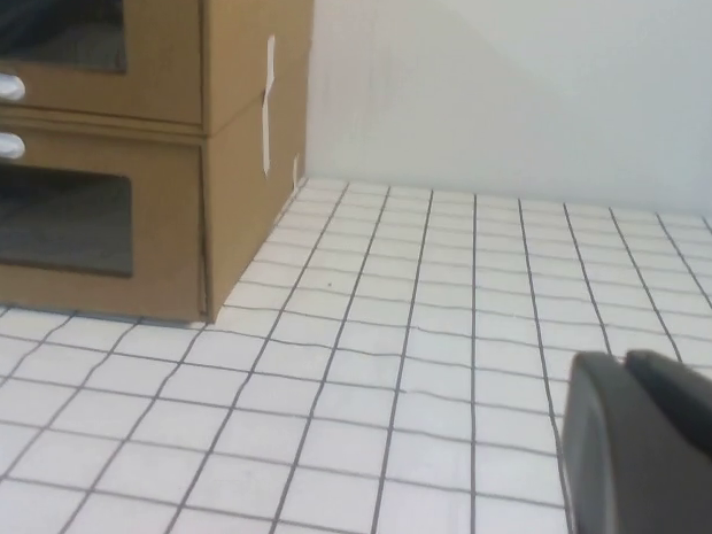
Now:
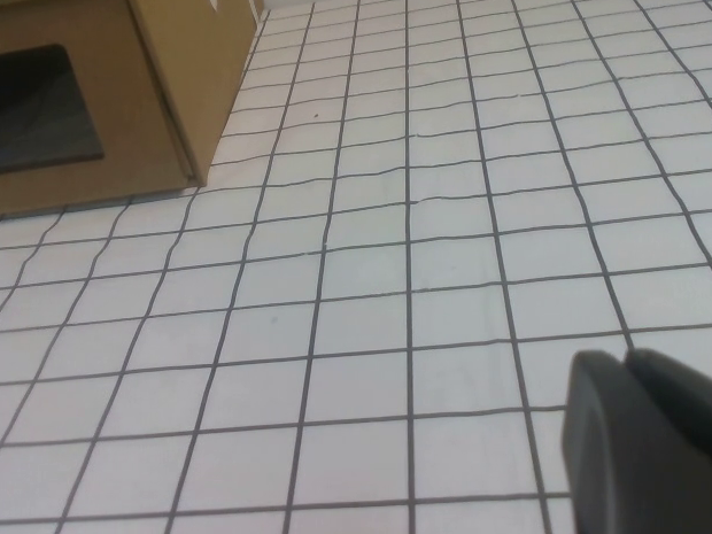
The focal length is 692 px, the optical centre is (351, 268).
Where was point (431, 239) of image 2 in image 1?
[412, 431]
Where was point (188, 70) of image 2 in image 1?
[229, 220]
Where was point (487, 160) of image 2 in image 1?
[476, 368]
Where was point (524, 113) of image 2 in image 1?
[516, 333]
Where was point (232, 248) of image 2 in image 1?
[224, 392]
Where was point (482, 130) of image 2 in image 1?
[477, 339]
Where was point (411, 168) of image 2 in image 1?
[406, 357]
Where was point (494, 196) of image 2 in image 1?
[477, 405]
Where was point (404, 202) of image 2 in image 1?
[394, 389]
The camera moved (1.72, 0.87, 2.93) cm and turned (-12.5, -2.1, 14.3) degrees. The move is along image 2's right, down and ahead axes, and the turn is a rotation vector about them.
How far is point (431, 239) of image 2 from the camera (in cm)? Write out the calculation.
In image 1: (412, 431)
Lens distortion: small
Without the rotation = (412, 431) rotated by (12.5, 2.1, -14.3) degrees = (455, 256)
Parallax in x = 455 − 431 = 24 px
Pixels from centre = 455 − 351 = 104 px
Depth = (focal length × move right − pixels from centre × move ahead) ÷ parallax = (692 × 1.72 − 104 × 2.93) ÷ 24 = (1190.24 − 304.72) ÷ 24 = 885.52 ÷ 24 = 36.9 cm
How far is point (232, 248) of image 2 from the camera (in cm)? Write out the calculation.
In image 1: (224, 392)
Lens distortion: small
Without the rotation = (224, 392) rotated by (12.5, 2.1, -14.3) degrees = (267, 265)
Parallax in x = 267 − 232 = 35 px
Pixels from centre = 267 − 351 = -84 px
Depth = (focal length × move right − pixels from centre × move ahead) ÷ parallax = (692 × 1.72 − (-84) × 2.93) ÷ 35 = (1190.24 − (-246.12)) ÷ 35 = 1436.36 ÷ 35 = 41.0 cm
